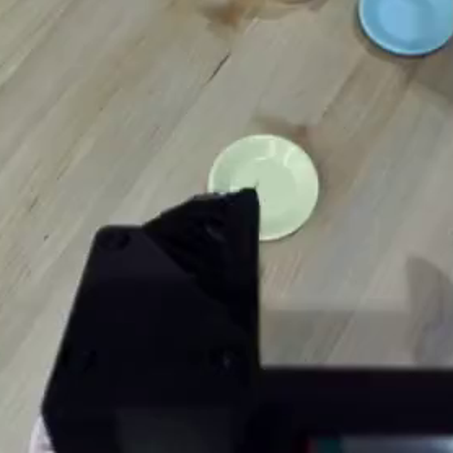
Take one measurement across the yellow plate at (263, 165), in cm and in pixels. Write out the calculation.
True size ≈ 7.8 cm
Edge pixels: (230, 146), (307, 218)
Size in pixels = √((307 − 230)² + (218 − 146)²) = 105 px
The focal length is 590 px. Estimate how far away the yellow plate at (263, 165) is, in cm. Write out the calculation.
Depth = focal length × true size / size in pixels = 590 × 7.8 / 105 = 43.8 cm
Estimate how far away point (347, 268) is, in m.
0.416
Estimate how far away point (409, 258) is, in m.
0.418
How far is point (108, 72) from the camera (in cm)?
46.9
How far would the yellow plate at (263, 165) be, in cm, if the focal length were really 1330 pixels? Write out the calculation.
Depth = focal length × true size / size in pixels = 1330 × 7.8 / 105 = 98.8 cm
